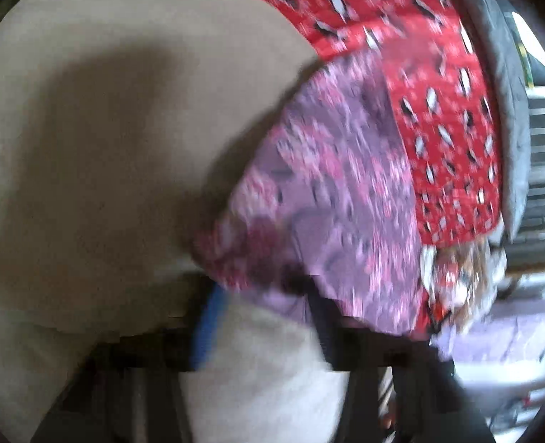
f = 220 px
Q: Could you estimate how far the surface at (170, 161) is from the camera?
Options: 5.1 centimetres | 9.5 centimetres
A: 9.5 centimetres
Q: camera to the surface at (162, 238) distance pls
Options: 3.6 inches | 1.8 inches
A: 3.6 inches
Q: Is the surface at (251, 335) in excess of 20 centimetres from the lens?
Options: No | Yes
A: No
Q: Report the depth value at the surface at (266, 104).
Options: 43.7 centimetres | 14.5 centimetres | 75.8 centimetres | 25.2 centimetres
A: 14.5 centimetres
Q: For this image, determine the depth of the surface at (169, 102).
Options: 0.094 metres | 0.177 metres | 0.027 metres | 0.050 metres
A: 0.094 metres
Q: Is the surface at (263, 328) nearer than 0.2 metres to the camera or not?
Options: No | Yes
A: Yes
